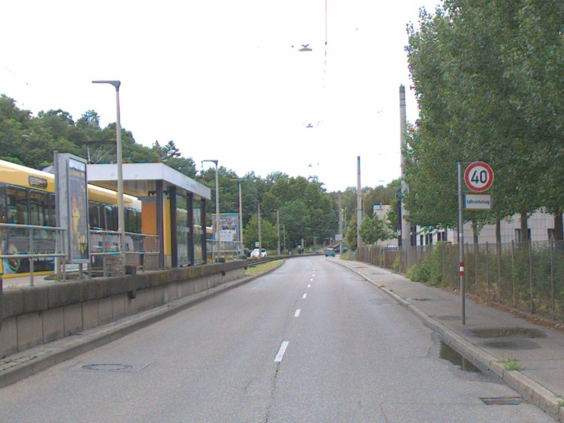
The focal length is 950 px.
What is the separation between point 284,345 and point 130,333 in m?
3.54

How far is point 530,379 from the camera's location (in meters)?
11.1

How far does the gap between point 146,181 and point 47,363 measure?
1330 cm

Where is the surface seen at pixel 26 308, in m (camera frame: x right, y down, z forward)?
(-3.62, 1.32, 13.70)

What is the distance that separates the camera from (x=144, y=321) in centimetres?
1973

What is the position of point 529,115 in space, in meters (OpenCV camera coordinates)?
(4.07, -1.51, 15.44)

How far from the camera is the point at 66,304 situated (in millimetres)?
15753

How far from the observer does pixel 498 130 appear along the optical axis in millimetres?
17334

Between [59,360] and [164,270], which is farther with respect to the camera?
[164,270]

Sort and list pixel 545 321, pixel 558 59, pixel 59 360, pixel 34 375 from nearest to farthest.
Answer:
pixel 34 375
pixel 59 360
pixel 558 59
pixel 545 321

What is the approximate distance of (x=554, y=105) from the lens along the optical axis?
1454cm

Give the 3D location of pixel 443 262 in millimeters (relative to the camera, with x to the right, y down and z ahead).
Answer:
(6416, 1907, 37263)

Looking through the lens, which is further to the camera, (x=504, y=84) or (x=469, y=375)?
(x=504, y=84)

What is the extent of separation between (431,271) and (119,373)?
28264 millimetres

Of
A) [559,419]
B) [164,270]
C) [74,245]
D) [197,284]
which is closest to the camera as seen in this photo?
[559,419]

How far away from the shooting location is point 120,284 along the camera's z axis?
19825 mm

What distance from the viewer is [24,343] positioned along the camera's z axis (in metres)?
13.9

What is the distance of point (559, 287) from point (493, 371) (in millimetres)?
6333

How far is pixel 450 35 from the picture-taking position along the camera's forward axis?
19.1 m

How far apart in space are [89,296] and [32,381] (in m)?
5.42

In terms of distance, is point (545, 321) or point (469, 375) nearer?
point (469, 375)

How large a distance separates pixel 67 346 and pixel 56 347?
19cm

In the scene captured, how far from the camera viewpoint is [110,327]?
727 inches
